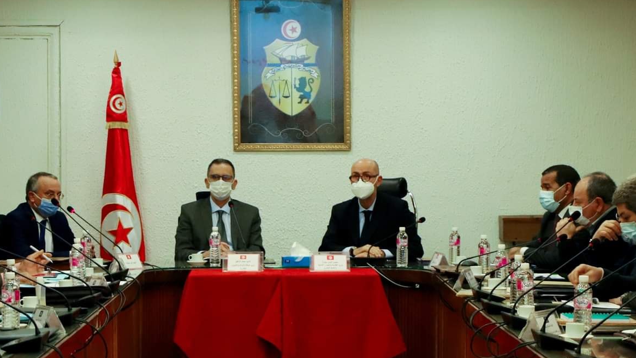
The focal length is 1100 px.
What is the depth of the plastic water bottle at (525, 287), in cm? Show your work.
Endpoints: (522, 262), (525, 305)
Actual span ≈ 17.1 cm
Apparent span = √((525 - 522)² + (305 - 262)²) = 43 px
Depth = focal length × actual span / apparent span = 1100 × 17.1 / 43 = 437.4 cm
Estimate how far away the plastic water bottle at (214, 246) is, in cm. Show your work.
Endpoints: (215, 226), (215, 267)
Actual span ≈ 22.5 cm
Apparent span = 267 - 226 = 41 px
Depth = focal length × actual span / apparent span = 1100 × 22.5 / 41 = 603.7 cm
